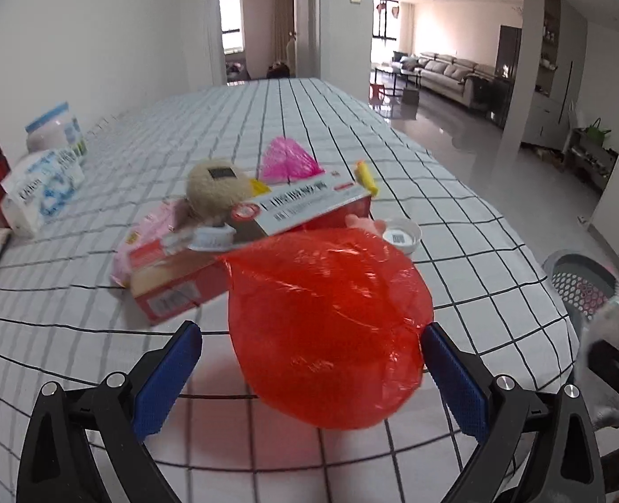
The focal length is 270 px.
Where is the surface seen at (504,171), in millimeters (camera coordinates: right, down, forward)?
(1865, -753, 2037)

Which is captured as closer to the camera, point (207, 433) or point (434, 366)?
point (434, 366)

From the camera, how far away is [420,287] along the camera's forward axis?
0.11 metres

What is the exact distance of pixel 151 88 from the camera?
1.10 m

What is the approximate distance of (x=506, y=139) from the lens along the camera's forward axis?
2.66 metres

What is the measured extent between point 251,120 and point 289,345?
1.747 ft

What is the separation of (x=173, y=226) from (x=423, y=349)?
0.805ft

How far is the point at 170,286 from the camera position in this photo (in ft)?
0.56

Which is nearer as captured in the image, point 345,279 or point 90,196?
point 345,279

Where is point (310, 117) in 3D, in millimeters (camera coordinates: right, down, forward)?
(1, -278, 518)

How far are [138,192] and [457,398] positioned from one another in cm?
40.7

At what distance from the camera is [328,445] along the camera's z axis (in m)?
0.13

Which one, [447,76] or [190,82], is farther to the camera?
[447,76]

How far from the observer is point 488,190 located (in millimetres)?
1761

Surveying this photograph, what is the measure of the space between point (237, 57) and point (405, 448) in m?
6.28

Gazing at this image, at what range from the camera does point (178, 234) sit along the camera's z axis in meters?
0.20

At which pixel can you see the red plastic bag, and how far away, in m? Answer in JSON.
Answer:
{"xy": [329, 328], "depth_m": 0.095}

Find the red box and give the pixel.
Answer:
(240, 239)

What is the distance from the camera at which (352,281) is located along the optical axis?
10.4 cm

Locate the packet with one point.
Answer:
(613,336)
